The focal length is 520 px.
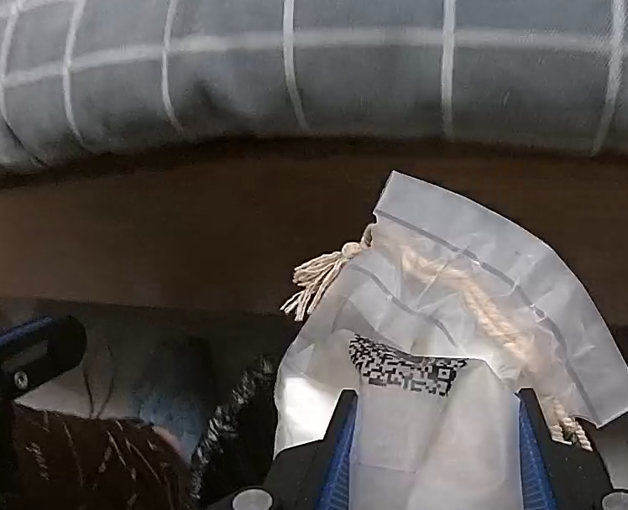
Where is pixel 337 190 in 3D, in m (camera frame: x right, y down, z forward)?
(0.010, -0.029, 0.233)

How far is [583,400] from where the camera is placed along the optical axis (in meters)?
0.106

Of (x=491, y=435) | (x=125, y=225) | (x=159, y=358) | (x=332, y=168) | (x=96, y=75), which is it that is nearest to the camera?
(x=491, y=435)

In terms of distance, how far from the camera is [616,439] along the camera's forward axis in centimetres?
46.5

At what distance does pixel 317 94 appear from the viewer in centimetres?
15.9

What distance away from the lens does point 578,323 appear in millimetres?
114

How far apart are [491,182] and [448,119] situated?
0.194 feet

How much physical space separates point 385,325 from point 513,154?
9.8 cm

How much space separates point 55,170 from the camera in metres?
0.259

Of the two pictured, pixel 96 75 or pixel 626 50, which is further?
pixel 96 75

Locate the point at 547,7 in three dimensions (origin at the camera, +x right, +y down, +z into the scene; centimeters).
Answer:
(6.3, -7.3, 12.5)

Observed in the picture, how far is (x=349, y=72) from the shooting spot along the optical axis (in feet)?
0.500

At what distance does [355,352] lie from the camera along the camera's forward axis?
0.396ft

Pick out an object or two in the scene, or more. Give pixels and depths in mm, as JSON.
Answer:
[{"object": "white plastic bag", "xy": [429, 370], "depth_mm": 107}]

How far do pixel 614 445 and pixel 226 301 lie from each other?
0.429 metres

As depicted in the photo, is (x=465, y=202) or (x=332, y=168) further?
(x=332, y=168)

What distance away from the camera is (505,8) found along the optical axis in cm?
13.0

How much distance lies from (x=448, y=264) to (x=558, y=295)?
0.105 ft
